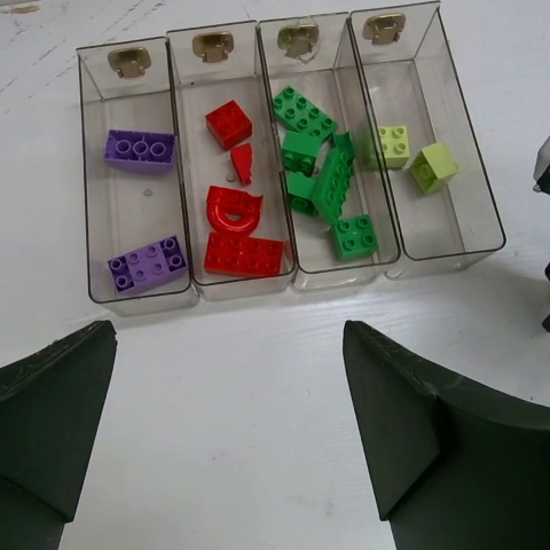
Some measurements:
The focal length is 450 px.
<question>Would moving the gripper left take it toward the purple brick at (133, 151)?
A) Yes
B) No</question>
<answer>A</answer>
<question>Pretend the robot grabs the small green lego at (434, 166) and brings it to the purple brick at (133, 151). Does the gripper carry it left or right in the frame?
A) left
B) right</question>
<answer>A</answer>
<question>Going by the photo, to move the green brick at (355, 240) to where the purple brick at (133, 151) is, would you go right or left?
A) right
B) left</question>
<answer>B</answer>
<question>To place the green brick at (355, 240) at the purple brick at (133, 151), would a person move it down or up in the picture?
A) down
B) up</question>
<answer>B</answer>
